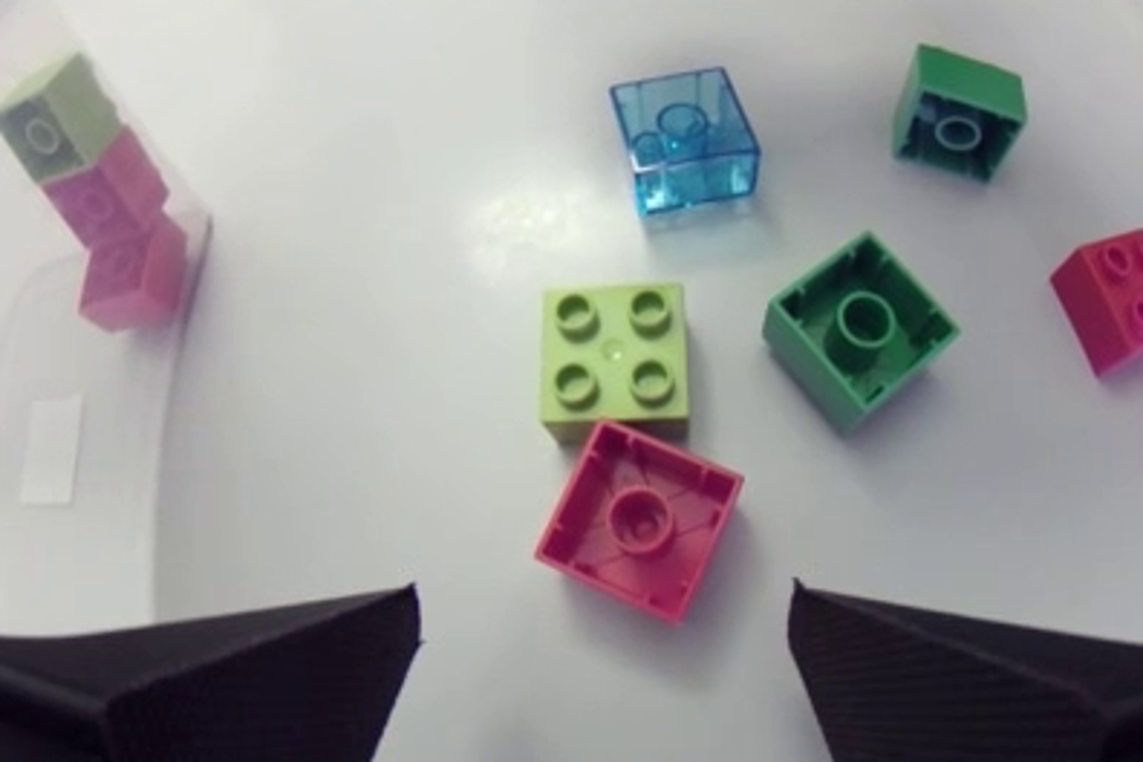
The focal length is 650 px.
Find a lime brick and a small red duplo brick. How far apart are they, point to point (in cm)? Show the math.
Lime brick: pixel (613, 333), depth ~ 14.1 cm
Small red duplo brick: pixel (645, 506), depth ~ 13.1 cm
Offset in the image plane ~ 3.7 cm
Depth offset = 14.1 - 13.1 = 1.0 cm
Total distance = sqrt(offset in the image plane**2 + depth offset**2) = sqrt(3.7**2 + 1.0**2) = 3.8 cm
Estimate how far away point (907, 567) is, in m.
0.138
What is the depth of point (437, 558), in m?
0.153
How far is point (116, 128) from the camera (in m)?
0.137
